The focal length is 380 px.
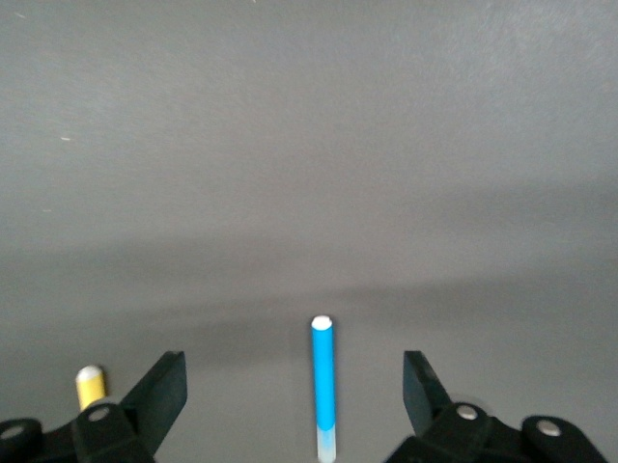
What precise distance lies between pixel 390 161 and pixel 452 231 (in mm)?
69

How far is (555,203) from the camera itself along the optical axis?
0.267m

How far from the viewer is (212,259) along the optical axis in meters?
0.285

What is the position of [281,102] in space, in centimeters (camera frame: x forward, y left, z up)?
(25.7, 2.1, 9.0)

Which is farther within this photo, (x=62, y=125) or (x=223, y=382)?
(x=223, y=382)

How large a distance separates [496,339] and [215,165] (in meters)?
0.254

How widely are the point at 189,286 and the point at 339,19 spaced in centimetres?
22.0

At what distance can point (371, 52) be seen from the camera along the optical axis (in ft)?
0.814

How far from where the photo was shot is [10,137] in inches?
10.53

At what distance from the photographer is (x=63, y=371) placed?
0.310m

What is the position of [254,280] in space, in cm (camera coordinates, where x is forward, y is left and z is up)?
(28.7, 4.4, -3.6)

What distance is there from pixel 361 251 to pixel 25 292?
0.880ft

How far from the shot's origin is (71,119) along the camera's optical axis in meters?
0.263

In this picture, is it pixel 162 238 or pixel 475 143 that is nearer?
pixel 475 143

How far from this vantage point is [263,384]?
308mm

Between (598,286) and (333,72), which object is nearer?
(333,72)

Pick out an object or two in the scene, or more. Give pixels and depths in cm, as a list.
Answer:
- marker (323, 385): 29.5 cm

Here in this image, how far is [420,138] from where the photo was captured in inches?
10.23
